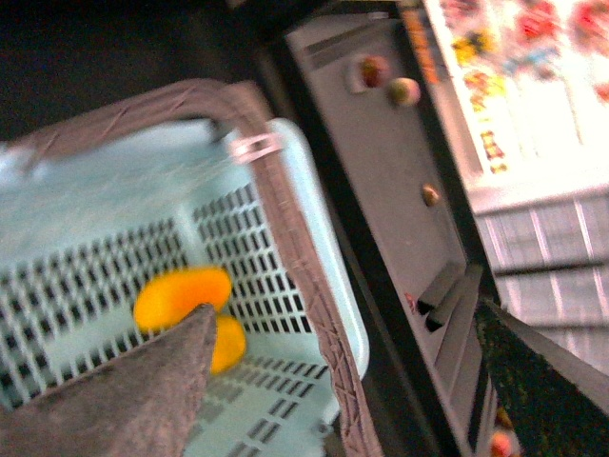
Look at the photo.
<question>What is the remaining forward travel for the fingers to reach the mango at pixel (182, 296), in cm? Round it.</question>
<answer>24cm</answer>
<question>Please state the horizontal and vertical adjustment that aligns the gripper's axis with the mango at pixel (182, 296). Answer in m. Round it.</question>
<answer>Left: 0.14m, down: 0.20m</answer>
